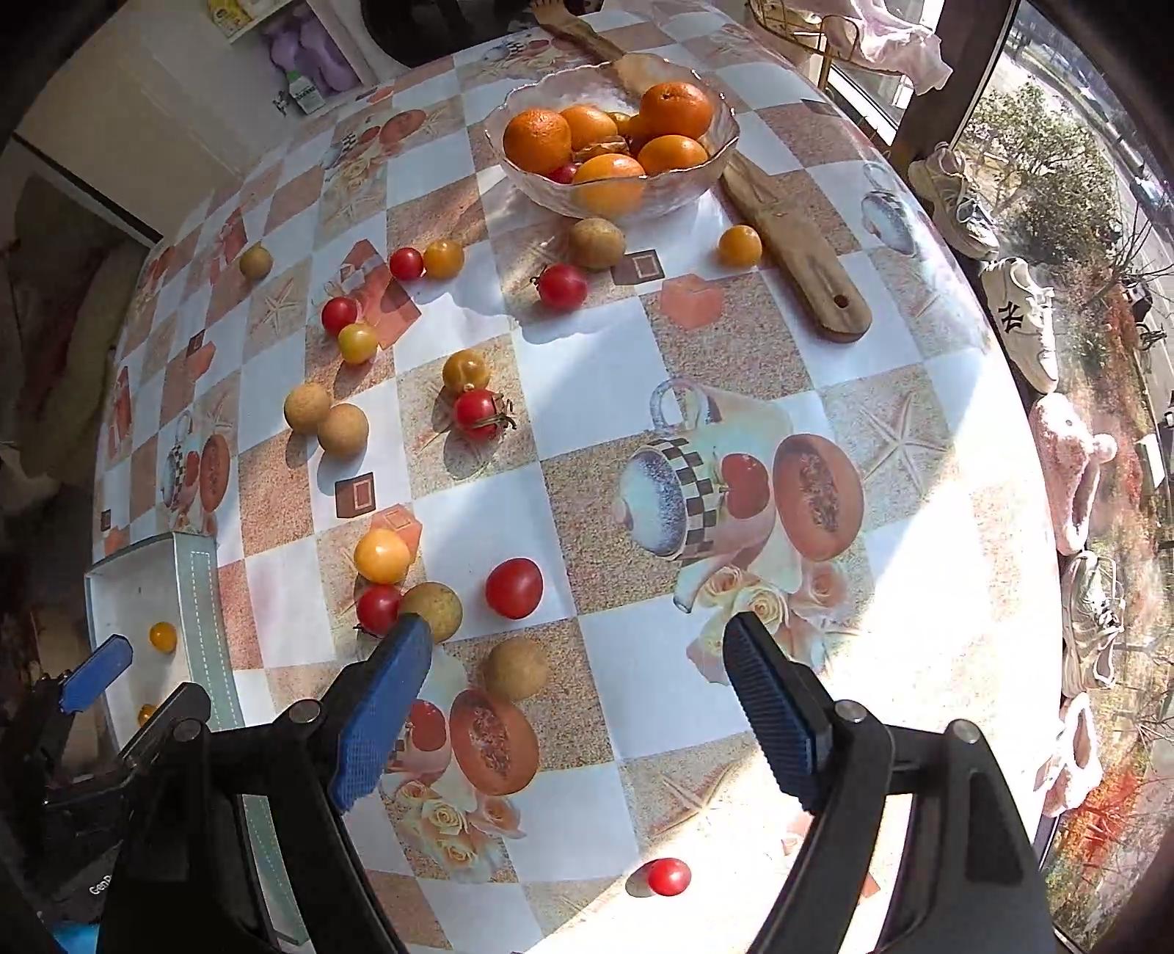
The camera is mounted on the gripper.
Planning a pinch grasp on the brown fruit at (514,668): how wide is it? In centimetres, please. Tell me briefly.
About 2.4 centimeters, judging by the image.
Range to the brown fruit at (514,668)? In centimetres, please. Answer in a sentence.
I'd estimate 16.0 centimeters.
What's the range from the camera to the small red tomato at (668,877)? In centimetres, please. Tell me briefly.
About 14.1 centimeters from the camera.
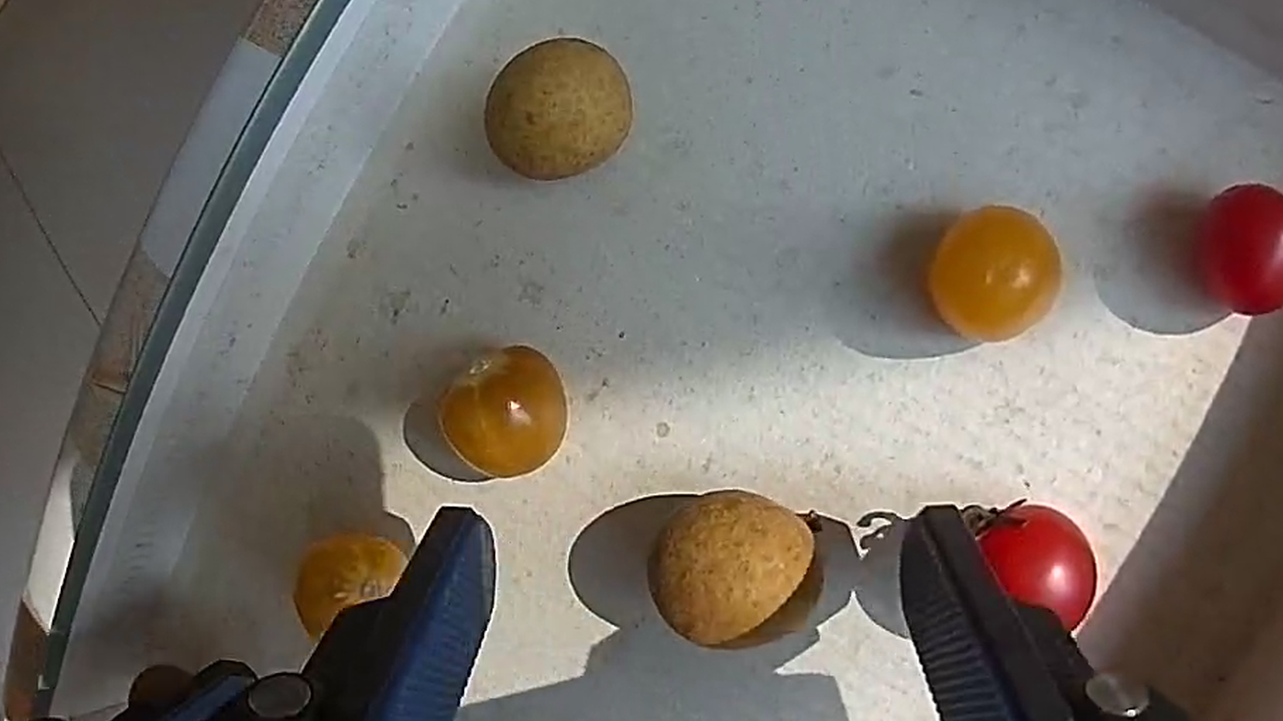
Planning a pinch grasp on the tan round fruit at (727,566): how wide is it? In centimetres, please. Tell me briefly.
About 2.2 centimeters, judging by the image.
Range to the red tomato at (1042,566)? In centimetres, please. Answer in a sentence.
I'd estimate 11.3 centimeters.
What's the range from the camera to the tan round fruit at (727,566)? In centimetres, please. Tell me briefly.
About 12.2 centimeters from the camera.
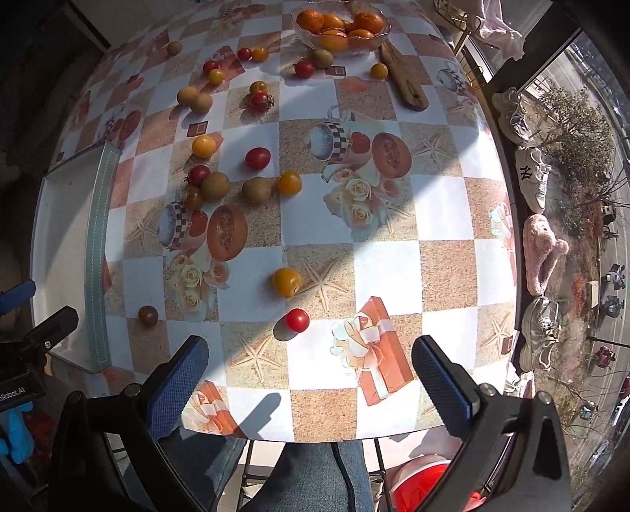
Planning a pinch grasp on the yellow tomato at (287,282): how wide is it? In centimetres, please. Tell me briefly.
About 2.5 centimeters, judging by the image.
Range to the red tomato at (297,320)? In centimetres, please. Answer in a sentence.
I'd estimate 19.3 centimeters.
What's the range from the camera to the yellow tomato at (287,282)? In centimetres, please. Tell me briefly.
About 19.2 centimeters from the camera.
